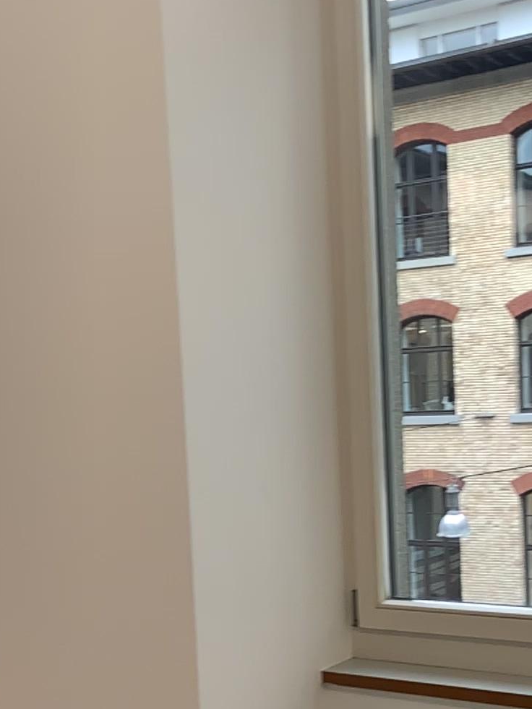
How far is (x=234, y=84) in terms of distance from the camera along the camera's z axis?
2.43 meters

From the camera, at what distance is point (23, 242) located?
101 inches

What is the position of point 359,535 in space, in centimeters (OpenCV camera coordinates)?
(22, 42, 264)

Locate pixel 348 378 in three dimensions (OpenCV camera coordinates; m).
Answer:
(0.19, 0.05, 2.62)

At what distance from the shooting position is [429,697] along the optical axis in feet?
8.22

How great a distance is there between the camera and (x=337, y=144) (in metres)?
2.64

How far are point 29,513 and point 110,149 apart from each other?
800 millimetres

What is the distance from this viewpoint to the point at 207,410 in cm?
231

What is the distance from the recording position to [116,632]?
2413mm

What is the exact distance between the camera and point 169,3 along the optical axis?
7.57ft

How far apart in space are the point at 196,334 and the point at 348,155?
614mm

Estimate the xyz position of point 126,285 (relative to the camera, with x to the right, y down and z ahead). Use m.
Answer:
(-0.28, -0.14, 2.38)

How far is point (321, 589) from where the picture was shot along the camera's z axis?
2.62 metres

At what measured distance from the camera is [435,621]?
2.59 m

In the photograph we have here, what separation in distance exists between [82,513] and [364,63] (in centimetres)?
119
